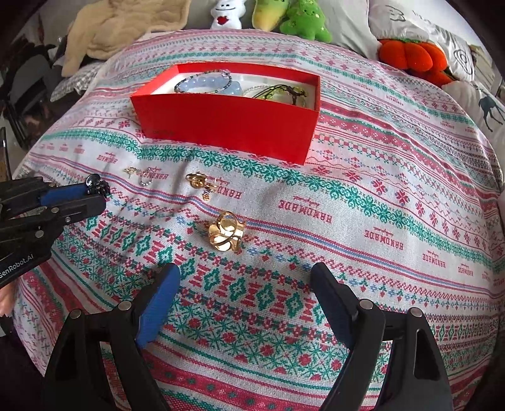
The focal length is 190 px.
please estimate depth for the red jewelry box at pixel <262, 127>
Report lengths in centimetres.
~14.8 centimetres
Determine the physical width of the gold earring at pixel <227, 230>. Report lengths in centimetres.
~2.4 centimetres
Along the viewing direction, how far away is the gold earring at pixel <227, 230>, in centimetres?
~13.1 centimetres
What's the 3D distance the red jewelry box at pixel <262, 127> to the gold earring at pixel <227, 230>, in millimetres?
~87 millimetres
